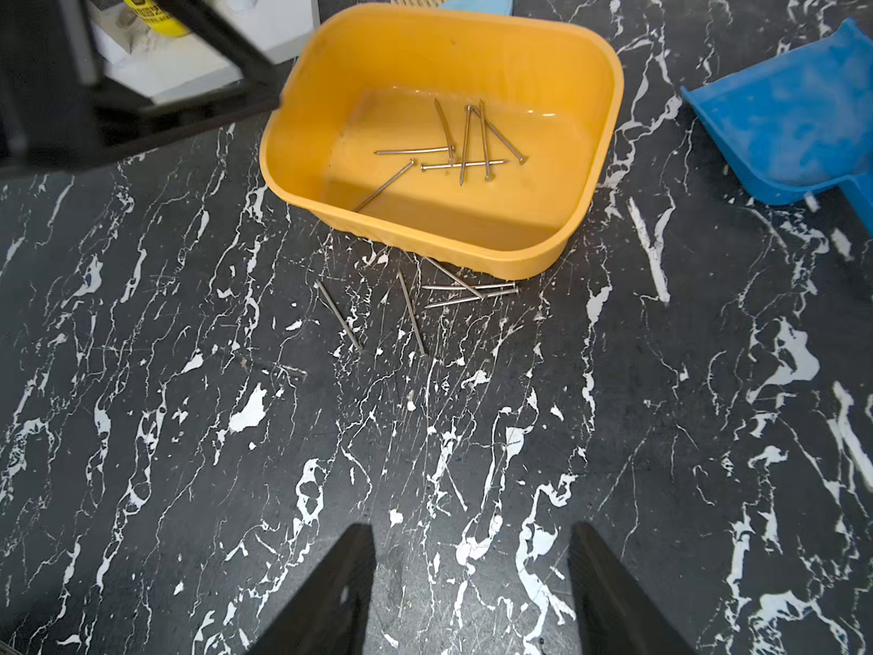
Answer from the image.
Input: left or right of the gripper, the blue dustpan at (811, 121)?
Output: Right.
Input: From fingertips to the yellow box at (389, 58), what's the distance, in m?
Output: About 0.359m.
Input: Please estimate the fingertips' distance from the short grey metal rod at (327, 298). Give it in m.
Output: About 0.259m.
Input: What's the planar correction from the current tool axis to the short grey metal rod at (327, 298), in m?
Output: 0.123m left, 0.028m down.
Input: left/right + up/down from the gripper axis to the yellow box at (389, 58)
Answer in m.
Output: 0.074m left, 0.143m up.
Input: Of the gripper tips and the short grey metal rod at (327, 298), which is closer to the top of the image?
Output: The short grey metal rod at (327, 298).
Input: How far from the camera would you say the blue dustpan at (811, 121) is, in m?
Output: About 0.262m.
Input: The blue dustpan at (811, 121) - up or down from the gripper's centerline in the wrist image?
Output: Up.
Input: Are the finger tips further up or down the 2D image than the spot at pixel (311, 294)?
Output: Down.
